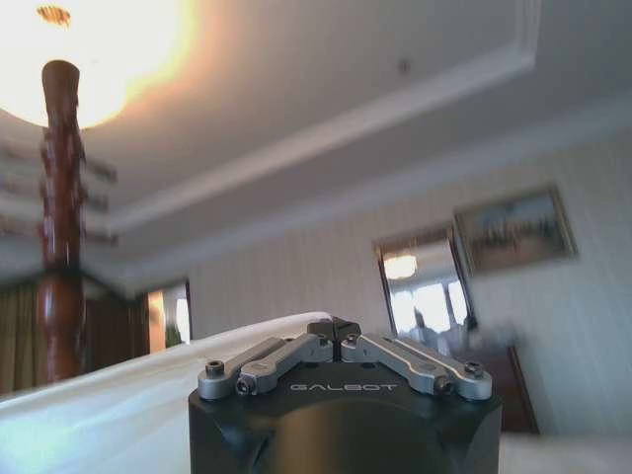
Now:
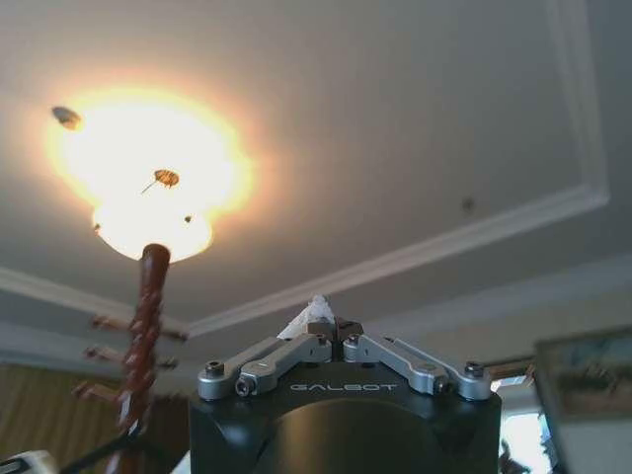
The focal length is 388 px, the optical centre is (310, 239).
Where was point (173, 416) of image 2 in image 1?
[103, 315]
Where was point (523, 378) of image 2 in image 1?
[443, 243]
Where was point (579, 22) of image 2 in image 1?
out of view
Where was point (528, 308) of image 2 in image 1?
[450, 180]
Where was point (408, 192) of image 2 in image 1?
[344, 47]
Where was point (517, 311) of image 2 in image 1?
[440, 184]
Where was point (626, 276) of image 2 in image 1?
[535, 144]
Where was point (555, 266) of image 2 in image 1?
[477, 137]
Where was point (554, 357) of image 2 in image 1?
[470, 222]
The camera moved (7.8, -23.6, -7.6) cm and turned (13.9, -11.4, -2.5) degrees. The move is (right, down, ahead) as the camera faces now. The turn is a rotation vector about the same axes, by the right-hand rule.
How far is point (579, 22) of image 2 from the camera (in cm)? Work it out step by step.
Same point in image 1: out of view, so can't triangulate
Depth by eye ≈ 139.7 cm
